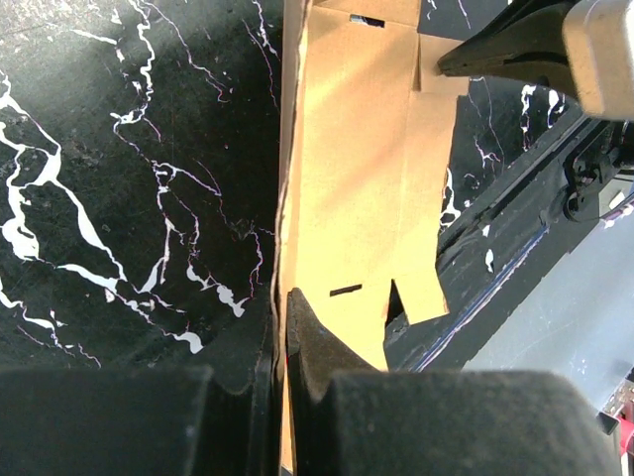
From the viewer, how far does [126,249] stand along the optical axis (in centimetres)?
21.4

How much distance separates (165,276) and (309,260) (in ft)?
0.311

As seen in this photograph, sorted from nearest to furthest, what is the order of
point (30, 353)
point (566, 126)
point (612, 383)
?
1. point (30, 353)
2. point (566, 126)
3. point (612, 383)

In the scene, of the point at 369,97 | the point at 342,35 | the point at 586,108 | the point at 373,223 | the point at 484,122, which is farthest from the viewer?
the point at 484,122

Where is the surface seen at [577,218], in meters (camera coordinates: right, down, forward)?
(0.282, -0.021, 0.481)

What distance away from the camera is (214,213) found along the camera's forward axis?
23.8cm

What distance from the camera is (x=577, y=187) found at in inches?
18.15

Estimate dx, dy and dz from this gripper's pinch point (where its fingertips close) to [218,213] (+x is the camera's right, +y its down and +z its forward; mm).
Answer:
(-43, -33, 90)

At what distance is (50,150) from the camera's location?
0.183 metres

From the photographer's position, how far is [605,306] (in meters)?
0.607

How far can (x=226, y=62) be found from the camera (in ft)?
0.722

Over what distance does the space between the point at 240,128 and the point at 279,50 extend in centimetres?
4.9

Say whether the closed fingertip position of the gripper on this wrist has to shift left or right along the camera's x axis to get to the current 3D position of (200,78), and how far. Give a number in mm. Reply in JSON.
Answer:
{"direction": "left", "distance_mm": 47}

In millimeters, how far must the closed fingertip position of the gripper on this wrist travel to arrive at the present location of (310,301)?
147

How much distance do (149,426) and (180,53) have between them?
212mm

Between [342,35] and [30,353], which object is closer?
[30,353]

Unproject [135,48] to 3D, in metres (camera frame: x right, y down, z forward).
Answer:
(-0.084, -0.088, 0.193)

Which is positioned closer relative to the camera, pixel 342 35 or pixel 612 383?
pixel 342 35

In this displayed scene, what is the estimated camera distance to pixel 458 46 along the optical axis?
288 mm

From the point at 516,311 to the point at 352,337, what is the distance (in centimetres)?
23.3

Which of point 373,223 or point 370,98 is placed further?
point 373,223

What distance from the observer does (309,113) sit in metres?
0.255

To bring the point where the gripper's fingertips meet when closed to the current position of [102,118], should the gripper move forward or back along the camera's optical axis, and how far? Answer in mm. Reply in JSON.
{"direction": "forward", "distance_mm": 44}

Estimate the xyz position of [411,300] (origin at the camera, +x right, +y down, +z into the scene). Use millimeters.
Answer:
(75, 50, 346)

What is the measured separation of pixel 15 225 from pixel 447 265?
1.051 ft

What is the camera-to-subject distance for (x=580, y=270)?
529mm

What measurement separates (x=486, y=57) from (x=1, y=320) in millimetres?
294
